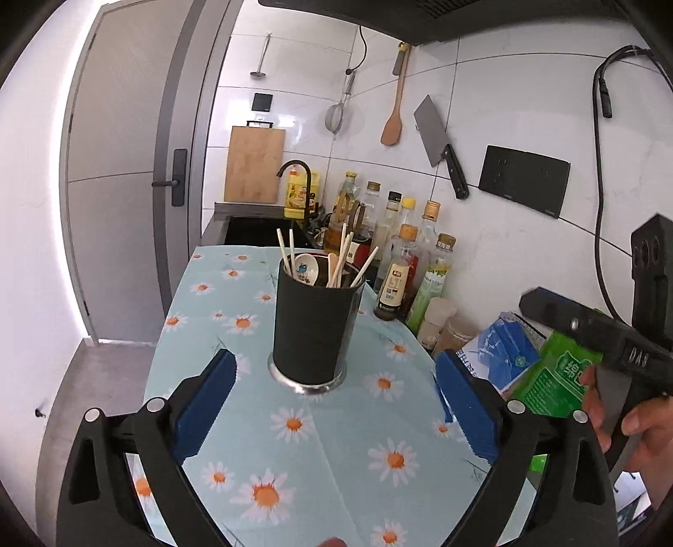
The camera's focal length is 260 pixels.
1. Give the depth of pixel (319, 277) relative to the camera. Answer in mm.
Around 364 mm
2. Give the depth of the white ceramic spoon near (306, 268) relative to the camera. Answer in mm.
Around 359 mm
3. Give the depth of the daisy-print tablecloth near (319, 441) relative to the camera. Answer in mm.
Around 267 mm
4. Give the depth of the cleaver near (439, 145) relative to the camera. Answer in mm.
Around 481 mm
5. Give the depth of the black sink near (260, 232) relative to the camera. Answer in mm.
Around 1153 mm
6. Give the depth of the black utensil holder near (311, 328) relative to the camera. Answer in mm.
Around 294 mm
